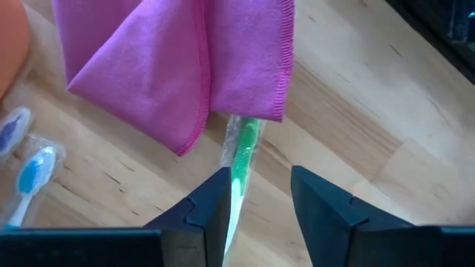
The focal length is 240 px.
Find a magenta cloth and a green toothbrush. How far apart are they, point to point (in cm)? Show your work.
Magenta cloth: pixel (178, 55), depth ≈ 14.0 cm
Green toothbrush: pixel (243, 151), depth ≈ 16.1 cm
Gap in the image plane ≈ 6.9 cm
Depth gap = 16.1 − 14.0 = 2.1 cm
Straight-line distance = √(gap in the image plane² + depth gap²) = √(6.9² + 2.1²) = 7.2 cm
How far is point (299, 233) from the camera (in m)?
0.18
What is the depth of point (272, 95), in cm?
13.6
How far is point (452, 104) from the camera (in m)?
0.17
